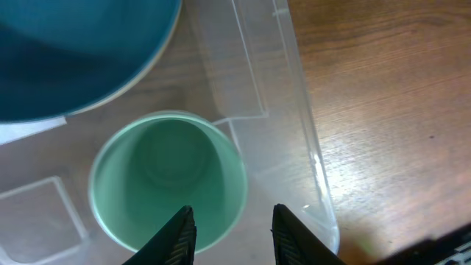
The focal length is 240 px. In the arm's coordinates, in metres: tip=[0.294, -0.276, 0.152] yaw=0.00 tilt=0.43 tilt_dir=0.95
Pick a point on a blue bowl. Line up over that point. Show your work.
Blue bowl: at (81, 46)
Going straight down, the gripper lands at: (198, 154)
Gap right in the picture ≈ -0.092 m
Gap up in the picture ≈ 0.091 m
Picture right, in the arm's axes = (cos(yaw), sin(yaw)) = (cos(0.00), sin(0.00)) = (1.000, 0.000)
Picture up, in the arm's axes = (-sin(yaw), cos(yaw)) = (0.000, 1.000)
Move = gap right · picture right + gap up · picture up = -0.092 · (1.000, 0.000) + 0.091 · (0.000, 1.000) = (-0.092, 0.091) m
New position = tip + move = (0.294, -0.276) + (-0.092, 0.091) = (0.202, -0.185) m
Length of the move = √((-0.092)² + 0.091²) = 0.129 m
Already lined up (within 0.02 m)? 0.129 ≥ 0.02, so no
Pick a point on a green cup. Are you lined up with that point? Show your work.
Green cup: at (169, 165)
Going straight down, the gripper lands at: (198, 154)
Gap right in the picture ≈ -0.026 m
Gap up in the picture ≈ -0.009 m
Picture right, in the arm's axes = (cos(yaw), sin(yaw)) = (cos(0.00), sin(0.00)) = (1.000, 0.000)
Picture up, in the arm's axes = (-sin(yaw), cos(yaw)) = (0.000, 1.000)
Move = gap right · picture right + gap up · picture up = -0.026 · (1.000, 0.000) + (-0.009) · (0.000, 1.000) = (-0.026, -0.009) m
New position = tip + move = (0.294, -0.276) + (-0.026, -0.009) = (0.268, -0.285) m
Length of the move = √((-0.026)² + (-0.009)²) = 0.028 m
Lined up (within 0.02 m)? 0.028 ≥ 0.02, so no
